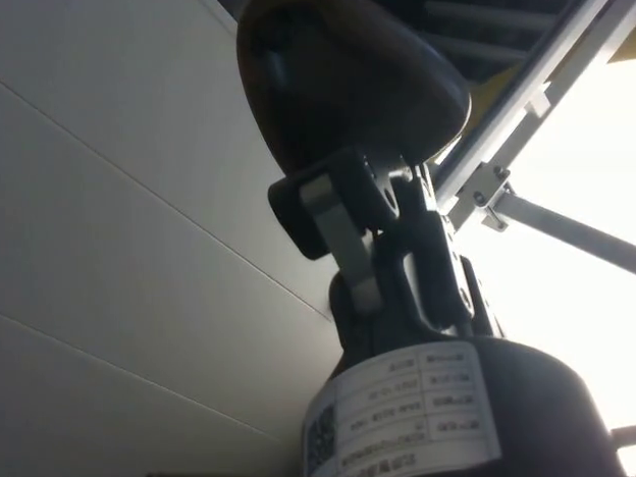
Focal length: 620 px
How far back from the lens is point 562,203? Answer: 1630 millimetres.
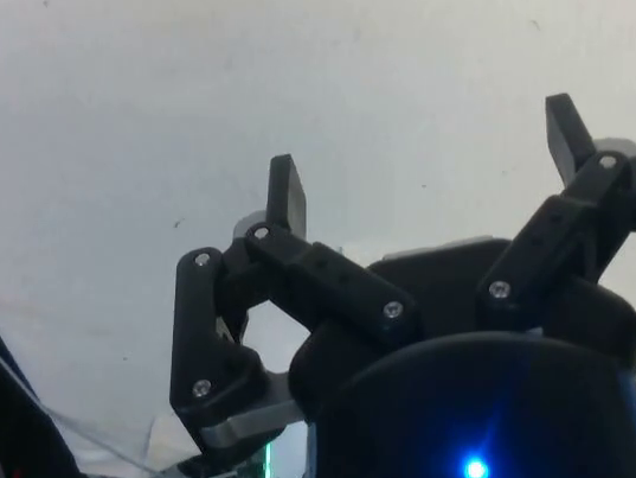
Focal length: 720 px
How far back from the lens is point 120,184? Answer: 644 millimetres.
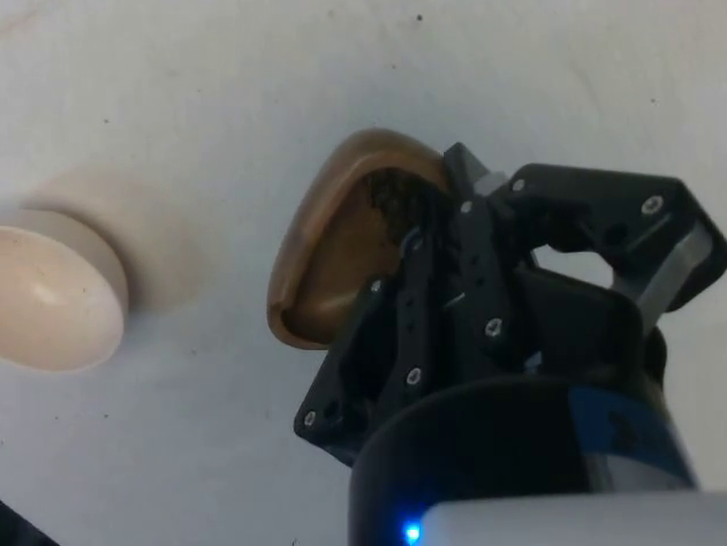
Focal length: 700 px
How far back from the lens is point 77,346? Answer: 492 millimetres.
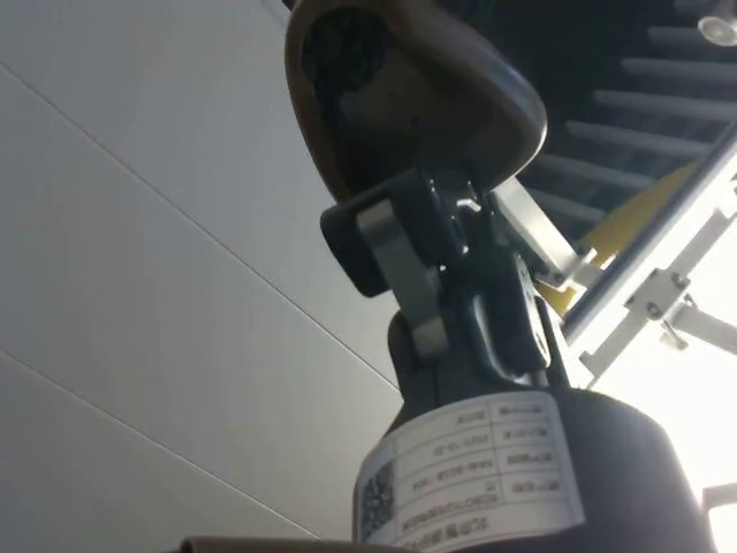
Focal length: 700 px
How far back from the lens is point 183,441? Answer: 1481 millimetres.
